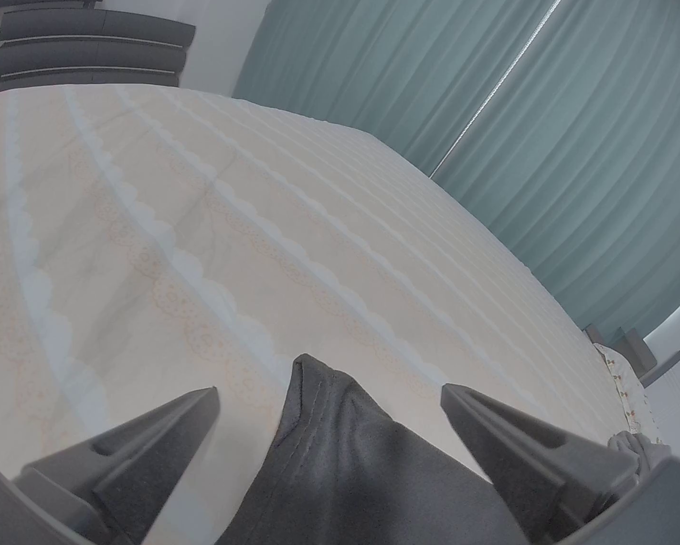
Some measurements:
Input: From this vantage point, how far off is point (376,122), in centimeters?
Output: It's roughly 127.8 centimeters from the lens.
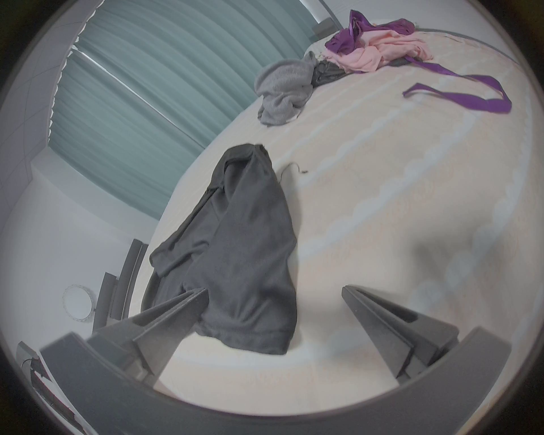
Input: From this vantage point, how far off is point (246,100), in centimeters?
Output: It's roughly 116.2 centimeters from the lens.
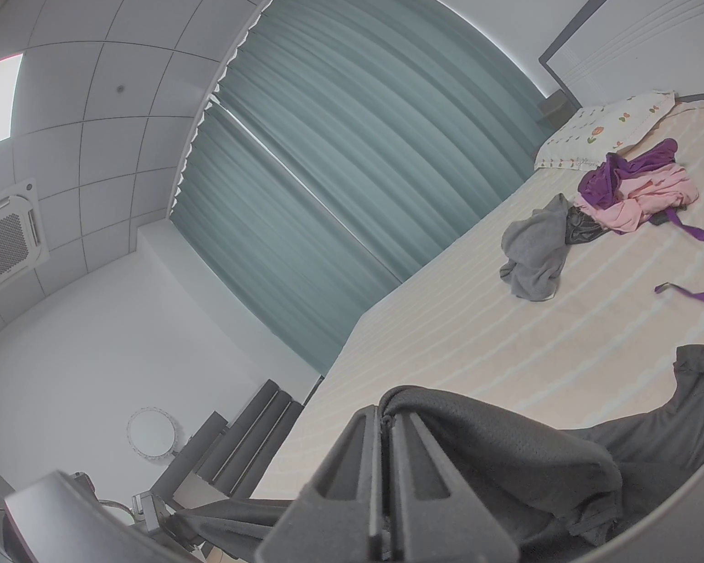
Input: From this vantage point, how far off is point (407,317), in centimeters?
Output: It's roughly 97.7 centimeters from the lens.
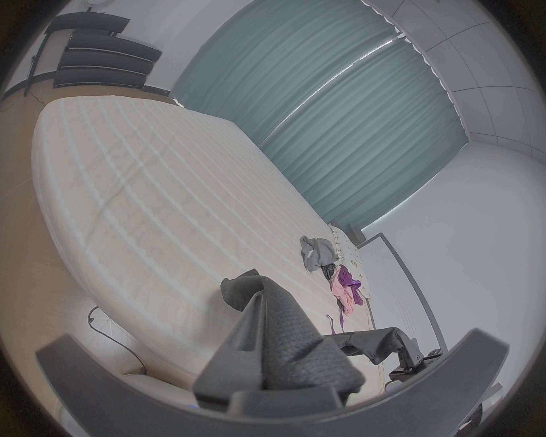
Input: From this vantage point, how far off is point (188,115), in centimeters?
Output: It's roughly 66.9 centimeters from the lens.
